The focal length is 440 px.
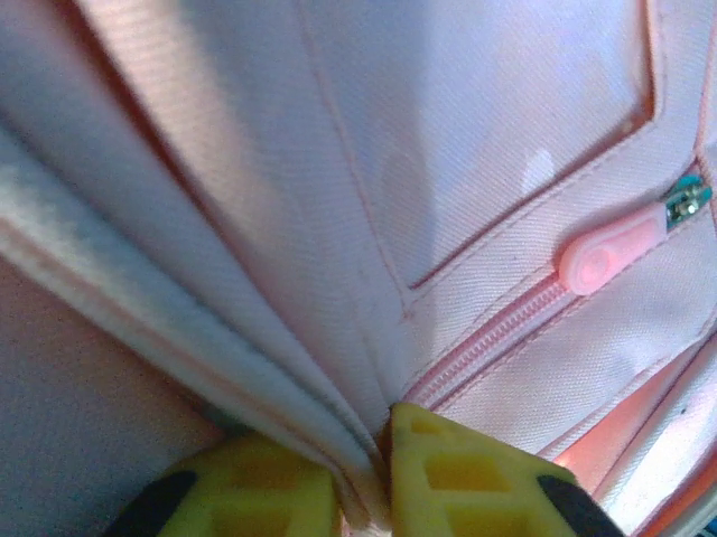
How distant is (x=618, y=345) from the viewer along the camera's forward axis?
107mm

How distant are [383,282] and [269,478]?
3.5cm

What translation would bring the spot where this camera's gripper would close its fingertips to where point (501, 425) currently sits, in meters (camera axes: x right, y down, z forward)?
(0.031, 0.002, 0.006)

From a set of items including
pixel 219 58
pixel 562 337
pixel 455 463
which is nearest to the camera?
pixel 219 58

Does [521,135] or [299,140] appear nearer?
[299,140]

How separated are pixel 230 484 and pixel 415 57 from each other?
67 millimetres

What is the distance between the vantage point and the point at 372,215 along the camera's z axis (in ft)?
0.228

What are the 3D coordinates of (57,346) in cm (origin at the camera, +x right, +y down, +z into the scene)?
(-3.5, 0.9, 5.0)

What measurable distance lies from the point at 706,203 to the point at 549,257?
0.047 meters

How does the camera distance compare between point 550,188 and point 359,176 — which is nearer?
point 359,176

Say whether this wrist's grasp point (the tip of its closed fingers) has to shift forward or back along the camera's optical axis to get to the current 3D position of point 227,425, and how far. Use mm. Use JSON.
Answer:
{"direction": "back", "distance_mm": 25}

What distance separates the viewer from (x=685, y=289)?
11.0cm

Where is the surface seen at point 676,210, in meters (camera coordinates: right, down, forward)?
(0.075, -0.013, 0.102)

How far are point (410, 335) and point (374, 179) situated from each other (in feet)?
0.102

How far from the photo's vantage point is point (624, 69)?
8.5 centimetres

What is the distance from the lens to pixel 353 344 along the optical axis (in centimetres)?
7.1

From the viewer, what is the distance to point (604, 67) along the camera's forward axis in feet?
0.272

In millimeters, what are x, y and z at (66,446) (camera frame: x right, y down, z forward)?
(-35, 21, 52)

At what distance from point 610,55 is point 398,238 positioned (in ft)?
0.181

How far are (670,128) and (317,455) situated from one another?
97 millimetres

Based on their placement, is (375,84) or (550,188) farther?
(550,188)

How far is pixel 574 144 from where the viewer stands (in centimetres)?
8.5

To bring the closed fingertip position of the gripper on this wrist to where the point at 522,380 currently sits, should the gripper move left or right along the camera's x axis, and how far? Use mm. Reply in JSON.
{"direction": "right", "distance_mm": 36}

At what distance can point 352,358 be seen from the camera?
71mm

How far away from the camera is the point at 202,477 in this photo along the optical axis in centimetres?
6.2

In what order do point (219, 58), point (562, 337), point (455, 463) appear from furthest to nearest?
point (562, 337) → point (455, 463) → point (219, 58)

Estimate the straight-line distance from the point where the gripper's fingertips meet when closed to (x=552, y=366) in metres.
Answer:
0.045
